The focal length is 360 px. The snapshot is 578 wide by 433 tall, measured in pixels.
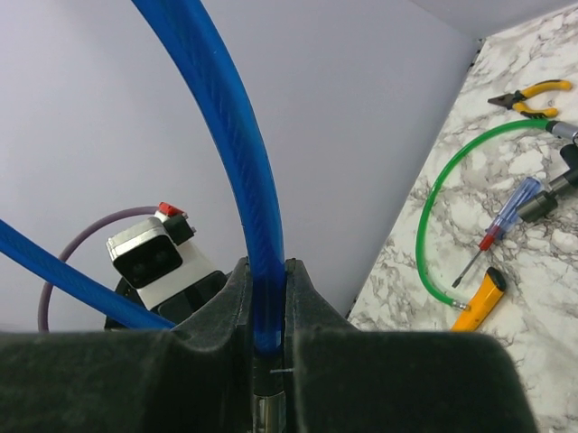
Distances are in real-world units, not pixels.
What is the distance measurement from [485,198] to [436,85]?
353 millimetres

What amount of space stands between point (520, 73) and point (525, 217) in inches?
11.56

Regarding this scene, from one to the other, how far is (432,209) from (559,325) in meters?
0.331

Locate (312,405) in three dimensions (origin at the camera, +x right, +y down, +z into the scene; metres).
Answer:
(0.002, 0.017, 0.031)

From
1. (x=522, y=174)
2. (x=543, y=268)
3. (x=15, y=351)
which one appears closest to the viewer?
(x=15, y=351)

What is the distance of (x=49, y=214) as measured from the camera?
74.4cm

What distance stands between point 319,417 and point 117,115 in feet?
2.635

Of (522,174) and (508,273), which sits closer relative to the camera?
(508,273)

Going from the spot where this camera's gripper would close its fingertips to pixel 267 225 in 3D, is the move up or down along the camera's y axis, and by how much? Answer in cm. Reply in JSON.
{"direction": "up", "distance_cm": 1.8}

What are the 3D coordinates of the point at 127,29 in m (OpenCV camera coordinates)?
(-0.319, -0.369, 0.680)

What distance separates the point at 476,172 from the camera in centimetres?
61.6

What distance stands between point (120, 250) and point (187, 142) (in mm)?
544

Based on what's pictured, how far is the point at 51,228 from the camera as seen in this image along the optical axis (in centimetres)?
75.3

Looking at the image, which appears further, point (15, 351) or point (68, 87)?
point (68, 87)

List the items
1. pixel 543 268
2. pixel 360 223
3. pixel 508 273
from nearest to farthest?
pixel 543 268 → pixel 508 273 → pixel 360 223

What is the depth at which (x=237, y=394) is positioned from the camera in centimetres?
6.9

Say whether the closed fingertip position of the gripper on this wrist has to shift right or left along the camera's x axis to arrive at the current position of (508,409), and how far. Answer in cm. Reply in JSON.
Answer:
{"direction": "right", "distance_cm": 2.4}

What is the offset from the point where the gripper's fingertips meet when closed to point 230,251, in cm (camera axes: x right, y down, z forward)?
(-13.5, 5.5, 67.2)

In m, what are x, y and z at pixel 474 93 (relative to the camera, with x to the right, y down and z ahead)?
(0.367, -0.252, 0.703)

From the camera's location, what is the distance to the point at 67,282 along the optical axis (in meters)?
0.171

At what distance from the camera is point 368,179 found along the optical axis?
833 millimetres

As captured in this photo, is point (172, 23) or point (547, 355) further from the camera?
point (547, 355)

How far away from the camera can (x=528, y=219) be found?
0.466 meters

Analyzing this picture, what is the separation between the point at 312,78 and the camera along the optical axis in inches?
29.86

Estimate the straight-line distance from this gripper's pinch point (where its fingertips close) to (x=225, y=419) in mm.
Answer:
85

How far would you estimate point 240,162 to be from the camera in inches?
3.85

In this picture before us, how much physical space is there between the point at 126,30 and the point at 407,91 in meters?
0.599
